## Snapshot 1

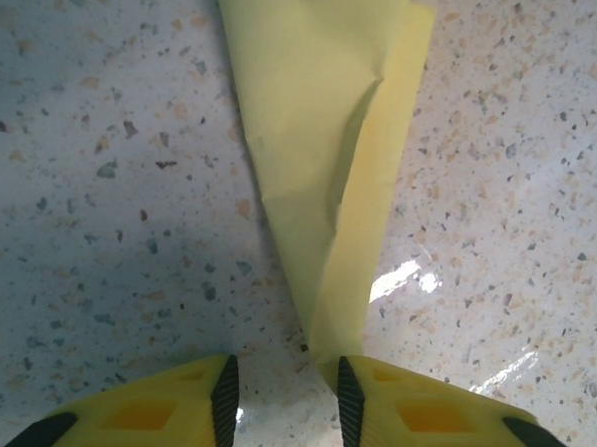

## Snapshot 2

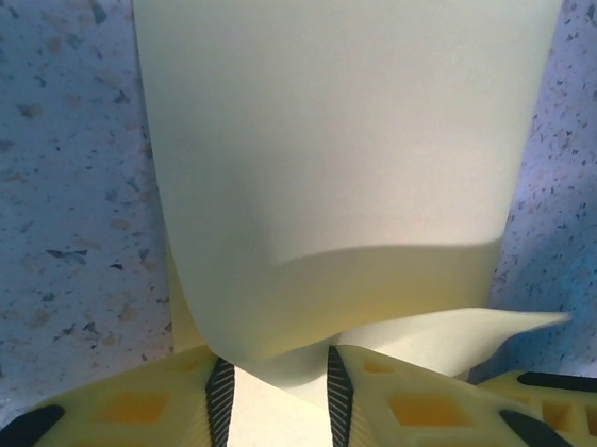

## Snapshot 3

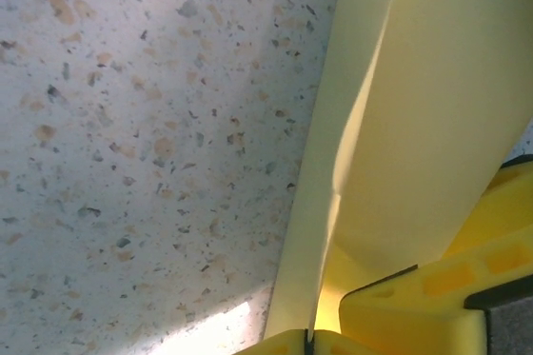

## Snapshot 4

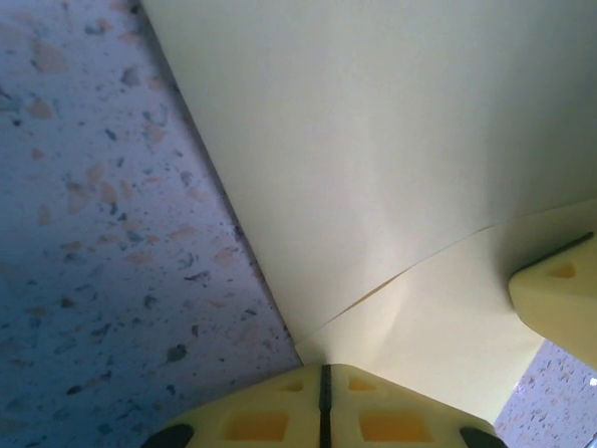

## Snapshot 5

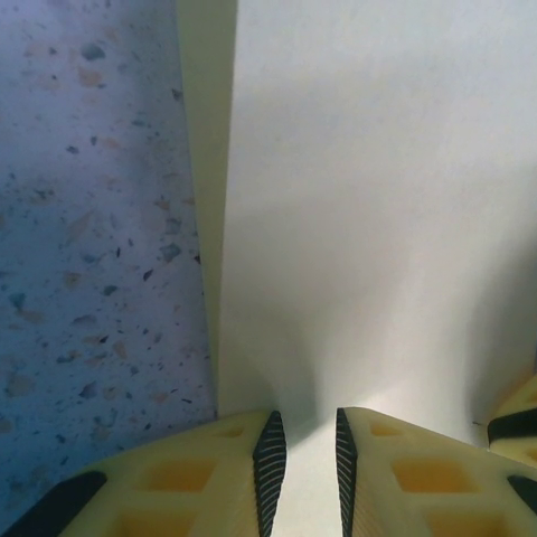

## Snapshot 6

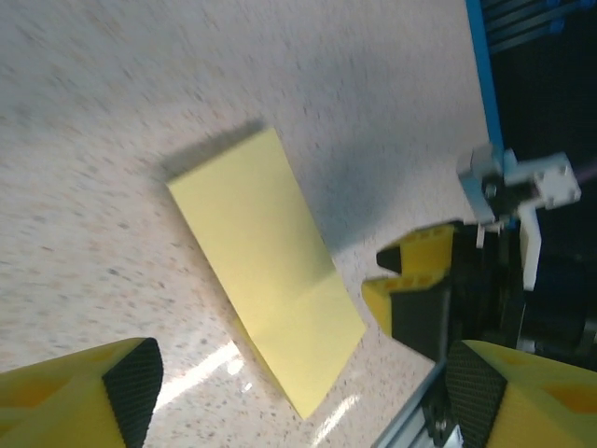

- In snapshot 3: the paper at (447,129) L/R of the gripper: Right.
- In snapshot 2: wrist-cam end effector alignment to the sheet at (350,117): 15 mm right / 49 mm up.
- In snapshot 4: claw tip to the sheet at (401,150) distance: 56 mm.
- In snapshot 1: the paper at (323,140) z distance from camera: 87 mm.
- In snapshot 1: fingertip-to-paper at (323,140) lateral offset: 7 mm right.
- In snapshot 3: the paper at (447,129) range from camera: 117 mm.
